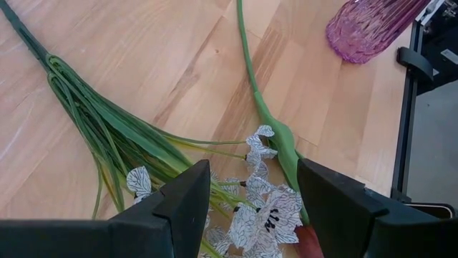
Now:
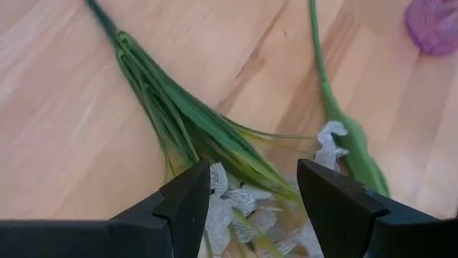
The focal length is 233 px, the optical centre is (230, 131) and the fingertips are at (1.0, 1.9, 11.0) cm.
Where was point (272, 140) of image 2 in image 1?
[205, 147]
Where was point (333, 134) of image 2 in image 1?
[260, 136]
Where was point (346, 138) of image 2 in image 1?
[274, 140]
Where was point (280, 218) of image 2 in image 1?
[215, 220]
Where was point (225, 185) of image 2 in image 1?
[148, 188]
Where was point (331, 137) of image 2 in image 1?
[259, 139]
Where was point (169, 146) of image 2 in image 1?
[100, 158]
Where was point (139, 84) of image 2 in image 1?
[69, 103]
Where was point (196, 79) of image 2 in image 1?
[132, 97]
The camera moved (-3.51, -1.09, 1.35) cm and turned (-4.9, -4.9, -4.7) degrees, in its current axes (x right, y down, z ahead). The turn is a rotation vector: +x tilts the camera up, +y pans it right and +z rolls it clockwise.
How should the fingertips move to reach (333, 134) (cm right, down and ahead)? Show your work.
In image 1: (260, 136)
Lens distortion: small
Without the rotation = (260, 136) rotated by (4.9, 4.9, 4.7) degrees = (281, 119)
Parallax in x = 281 - 333 = -52 px
Pixels from centre = 281 - 230 = 51 px
Depth = (focal length * move right - pixels from centre * move ahead) / parallax = (233 * (-3.51) - 51 * 1.35) / (-52) = (-817.83 - 68.85) / (-52) = -886.68 / (-52) = 17.1 cm
Right of the camera = (x - centre x) * depth / focal length = (333 - 230) * 17.1 / 233 = 7.6 cm
Down from the camera = (y - centre y) * depth / focal length = (134 - 131) * 17.1 / 233 = 0.2 cm
From the fingertips = (right, down, depth) - fingertips = (7.6, 0.2, 17.1) - (1.0, 1.9, 11.0) = (6.6, -1.7, 6.1) cm
Is that point where the fingertips would close? no
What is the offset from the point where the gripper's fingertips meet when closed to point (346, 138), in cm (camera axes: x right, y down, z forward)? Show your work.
In image 1: (274, 140)
Lens distortion: small
Without the rotation = (274, 140) rotated by (4.9, 4.9, 4.7) degrees = (295, 125)
Parallax in x = 295 - 346 = -51 px
Pixels from centre = 295 - 230 = 65 px
Depth = (focal length * move right - pixels from centre * move ahead) / parallax = (233 * (-3.51) - 65 * 1.35) / (-51) = (-817.83 - 87.75) / (-51) = -905.58 / (-51) = 17.8 cm
Right of the camera = (x - centre x) * depth / focal length = (346 - 230) * 17.8 / 233 = 8.9 cm
Down from the camera = (y - centre y) * depth / focal length = (138 - 131) * 17.8 / 233 = 0.5 cm
From the fingertips = (right, down, depth) - fingertips = (8.9, 0.5, 17.8) - (1.0, 1.9, 11.0) = (7.9, -1.4, 6.8) cm
Is that point where the fingertips would close? no
